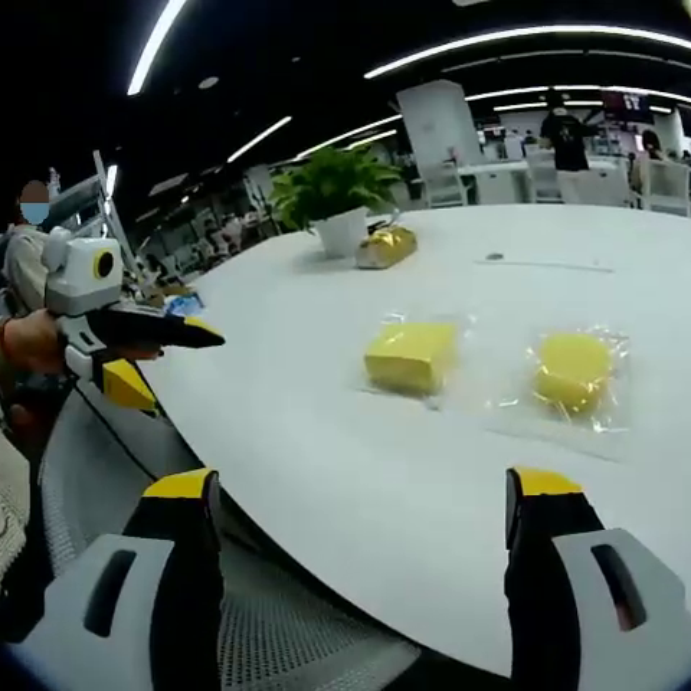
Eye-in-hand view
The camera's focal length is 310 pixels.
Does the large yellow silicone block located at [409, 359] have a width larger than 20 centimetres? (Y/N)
N

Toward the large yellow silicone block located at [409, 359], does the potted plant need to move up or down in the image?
Down

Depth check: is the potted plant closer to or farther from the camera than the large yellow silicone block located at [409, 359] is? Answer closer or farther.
Farther

